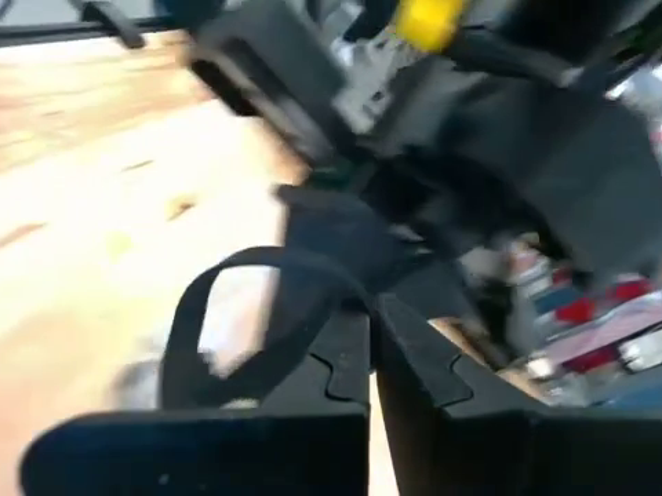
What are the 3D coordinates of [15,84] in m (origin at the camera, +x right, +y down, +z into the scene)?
(-0.239, -0.124, 0.335)

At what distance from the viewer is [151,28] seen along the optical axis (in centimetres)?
49.4

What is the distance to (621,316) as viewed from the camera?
2.62m

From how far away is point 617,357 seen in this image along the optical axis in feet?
9.48

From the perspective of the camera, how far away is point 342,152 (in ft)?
0.50

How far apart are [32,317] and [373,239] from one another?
225 mm

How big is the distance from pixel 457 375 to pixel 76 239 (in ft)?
1.01

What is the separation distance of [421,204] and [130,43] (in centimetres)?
42.5

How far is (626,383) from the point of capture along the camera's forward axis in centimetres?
116.6

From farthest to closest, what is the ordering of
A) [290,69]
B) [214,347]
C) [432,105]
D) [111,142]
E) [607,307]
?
1. [607,307]
2. [111,142]
3. [214,347]
4. [432,105]
5. [290,69]

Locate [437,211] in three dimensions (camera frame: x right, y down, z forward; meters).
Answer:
(0.036, -0.012, 0.150)

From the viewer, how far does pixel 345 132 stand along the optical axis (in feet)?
0.49

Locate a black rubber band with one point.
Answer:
(232,296)

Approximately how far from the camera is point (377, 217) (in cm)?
14.3

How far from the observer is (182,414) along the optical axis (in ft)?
0.12

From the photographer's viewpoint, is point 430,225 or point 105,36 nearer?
point 430,225

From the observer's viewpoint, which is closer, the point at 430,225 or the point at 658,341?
the point at 430,225

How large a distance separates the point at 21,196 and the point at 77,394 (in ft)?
0.45
